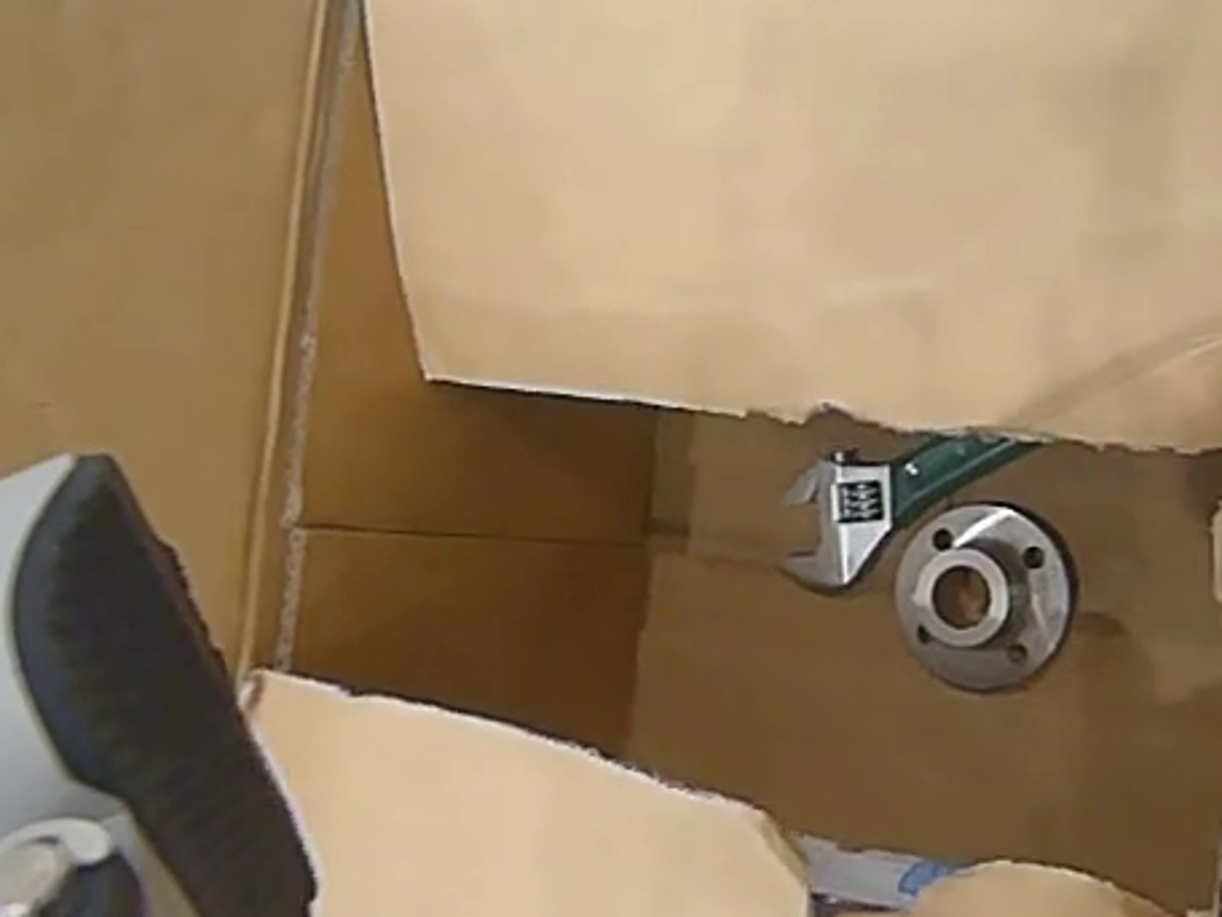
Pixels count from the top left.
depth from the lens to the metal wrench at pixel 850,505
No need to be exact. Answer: Roughly 42 cm.
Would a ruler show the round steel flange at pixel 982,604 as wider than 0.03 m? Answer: yes
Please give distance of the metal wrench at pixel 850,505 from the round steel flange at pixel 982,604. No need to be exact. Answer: approx 5 cm
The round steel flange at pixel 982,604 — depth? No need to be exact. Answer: Somewhere near 39 cm.
